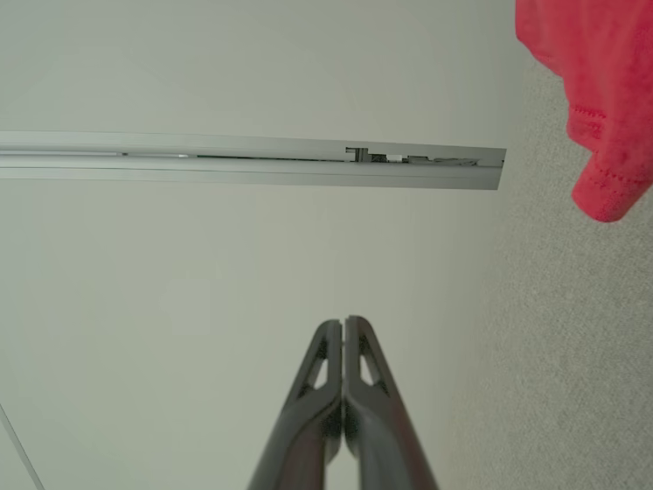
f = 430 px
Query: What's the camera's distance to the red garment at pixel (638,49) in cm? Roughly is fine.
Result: The range from the camera to the red garment at pixel (638,49) is 13 centimeters.
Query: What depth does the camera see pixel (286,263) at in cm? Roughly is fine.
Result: The range from the camera to pixel (286,263) is 78 centimeters.
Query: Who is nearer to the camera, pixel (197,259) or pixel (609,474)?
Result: Pixel (197,259) and pixel (609,474) differ in depth, and the closer of them is pixel (609,474).
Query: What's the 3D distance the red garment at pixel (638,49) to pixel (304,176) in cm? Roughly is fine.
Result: Between the red garment at pixel (638,49) and pixel (304,176), the distance is 61 centimeters.
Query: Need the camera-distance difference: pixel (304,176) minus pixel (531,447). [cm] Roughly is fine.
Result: Compared with pixel (531,447), pixel (304,176) is farther from the lens by 45 centimeters.
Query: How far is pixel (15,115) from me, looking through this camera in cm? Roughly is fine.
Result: The z-distance from the camera to pixel (15,115) is 71 centimeters.
